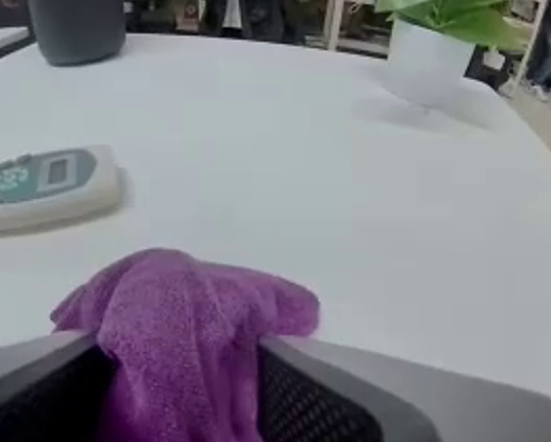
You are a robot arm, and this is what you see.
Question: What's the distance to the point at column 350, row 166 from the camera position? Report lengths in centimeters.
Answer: 23.7 centimeters.

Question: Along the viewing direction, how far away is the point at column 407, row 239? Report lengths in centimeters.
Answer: Roughly 19.1 centimeters from the viewpoint.

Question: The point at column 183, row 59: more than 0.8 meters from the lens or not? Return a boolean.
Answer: false

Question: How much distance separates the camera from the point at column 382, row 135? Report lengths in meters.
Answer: About 0.281 meters from the camera.

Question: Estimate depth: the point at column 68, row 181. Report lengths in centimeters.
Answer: Depth: 15.2 centimeters.

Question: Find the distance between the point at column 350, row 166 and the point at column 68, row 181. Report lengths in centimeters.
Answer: About 19.4 centimeters apart.

